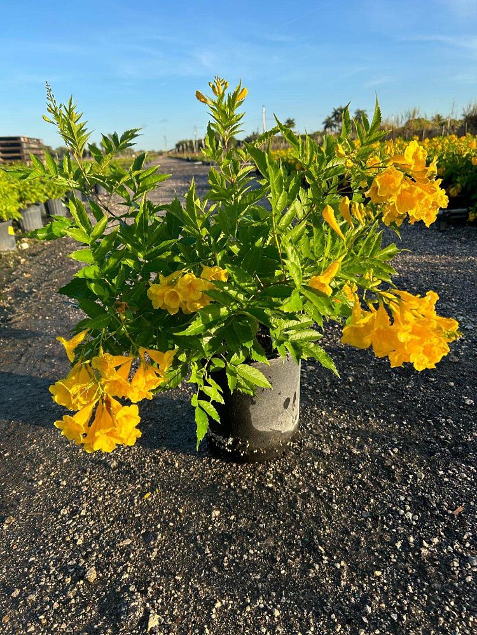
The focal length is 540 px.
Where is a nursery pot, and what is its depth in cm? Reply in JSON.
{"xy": [258, 415], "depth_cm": 120.5}
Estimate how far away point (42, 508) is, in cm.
119.8
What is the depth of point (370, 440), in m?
1.333
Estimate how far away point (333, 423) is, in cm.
140.6
